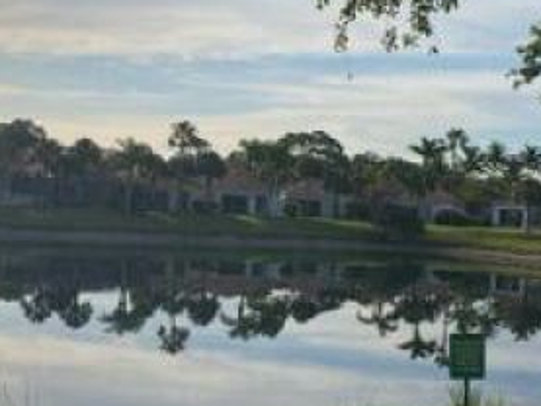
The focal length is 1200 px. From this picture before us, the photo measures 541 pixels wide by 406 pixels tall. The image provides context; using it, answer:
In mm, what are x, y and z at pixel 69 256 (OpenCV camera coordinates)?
(-10630, 2841, 62934)

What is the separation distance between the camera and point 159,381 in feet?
81.3

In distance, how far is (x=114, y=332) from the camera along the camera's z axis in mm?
33127

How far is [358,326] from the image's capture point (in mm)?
37554

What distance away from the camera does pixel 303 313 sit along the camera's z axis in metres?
41.2

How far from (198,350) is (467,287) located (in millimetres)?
27387

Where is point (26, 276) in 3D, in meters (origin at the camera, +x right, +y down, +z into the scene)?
(-10.10, 3.03, 49.19)

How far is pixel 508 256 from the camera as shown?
263 feet

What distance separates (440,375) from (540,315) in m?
17.3

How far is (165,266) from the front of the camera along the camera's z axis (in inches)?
2358

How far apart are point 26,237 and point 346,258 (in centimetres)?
2015

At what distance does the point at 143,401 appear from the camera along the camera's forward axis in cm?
2226

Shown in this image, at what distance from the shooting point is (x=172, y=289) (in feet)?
155

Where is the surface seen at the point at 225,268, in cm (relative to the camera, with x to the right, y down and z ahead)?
(-229, 332, 6089)

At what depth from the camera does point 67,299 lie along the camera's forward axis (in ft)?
135
